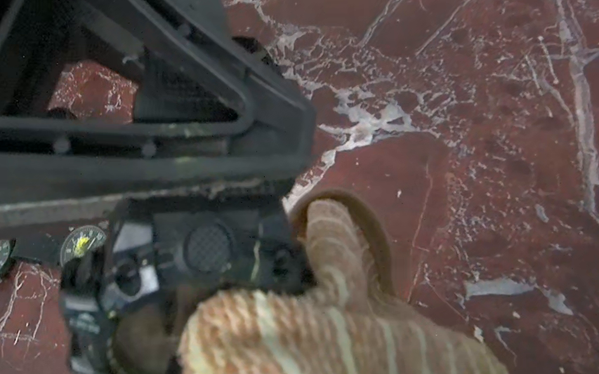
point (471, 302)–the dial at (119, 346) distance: 24.9 centimeters
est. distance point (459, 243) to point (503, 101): 9.7 centimeters
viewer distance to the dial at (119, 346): 9.0 centimeters
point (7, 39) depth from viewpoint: 7.5 centimeters
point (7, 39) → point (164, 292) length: 5.2 centimeters
